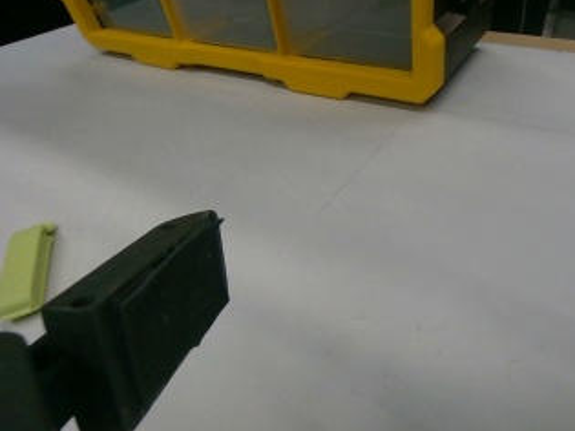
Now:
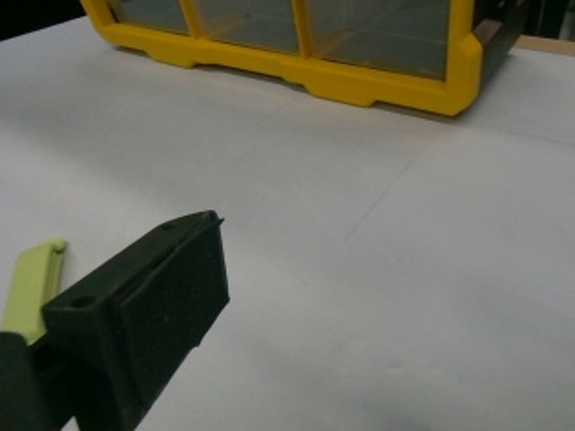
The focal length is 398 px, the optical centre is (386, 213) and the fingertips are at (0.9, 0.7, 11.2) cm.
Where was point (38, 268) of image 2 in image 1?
[30, 248]
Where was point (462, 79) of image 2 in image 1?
[427, 68]
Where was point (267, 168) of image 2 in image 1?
[246, 156]
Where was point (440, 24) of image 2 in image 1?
[406, 18]
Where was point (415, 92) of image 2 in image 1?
[385, 82]
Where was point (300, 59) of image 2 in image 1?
[278, 56]
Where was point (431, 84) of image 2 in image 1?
[400, 75]
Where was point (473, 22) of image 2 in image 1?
[435, 15]
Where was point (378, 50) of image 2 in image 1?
[352, 46]
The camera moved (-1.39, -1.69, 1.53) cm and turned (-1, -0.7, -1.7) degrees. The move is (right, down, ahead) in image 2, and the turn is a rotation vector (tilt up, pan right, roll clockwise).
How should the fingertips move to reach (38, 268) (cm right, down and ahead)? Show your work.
Match in image 1: (30, 248)
Lens distortion: small
With the camera's turn undone = (30, 248) rotated by (1, 0.7, 1.7) degrees = (38, 230)
Disparity in y = 230 - 268 = -38 px
Pixels from centre = 230 - 213 = 17 px
Depth = (focal length · move down - pixels from centre · move ahead) / disparity = (398 · (-1.69) - 17 · 1.53) / (-38) = (-672.62 - 26.01) / (-38) = -698.63 / (-38) = 18.4 cm
Right of the camera = (x - centre x) · depth / focal length = (38 - 386) · 18.4 / 398 = -16.1 cm
Down from the camera = (y - centre y) · depth / focal length = (268 - 213) · 18.4 / 398 = 2.5 cm
From the fingertips = (right, down, depth) - fingertips = (-16.1, 2.5, 18.4) - (0.9, 0.7, 11.2) = (-17.0, 1.8, 7.2) cm
Between the fingers? no
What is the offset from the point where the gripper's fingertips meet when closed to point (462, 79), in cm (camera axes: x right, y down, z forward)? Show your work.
Match in image 1: (427, 68)
Lens distortion: small
With the camera's turn undone = (427, 68) rotated by (1, 0.7, 1.7) degrees = (437, 61)
Disparity in x = 437 - 462 = -25 px
Pixels from centre = 437 - 386 = 51 px
Depth = (focal length · move right - pixels from centre · move ahead) / disparity = (398 · (-1.39) - 51 · 1.53) / (-25) = (-553.22 - 78.03) / (-25) = -631.25 / (-25) = 25.2 cm
Right of the camera = (x - centre x) · depth / focal length = (462 - 386) · 25.2 / 398 = 4.8 cm
Down from the camera = (y - centre y) · depth / focal length = (79 - 213) · 25.2 / 398 = -8.5 cm
From the fingertips = (right, down, depth) - fingertips = (4.8, -8.5, 25.2) - (0.9, 0.7, 11.2) = (3.9, -9.2, 14.0) cm
Between the fingers? no
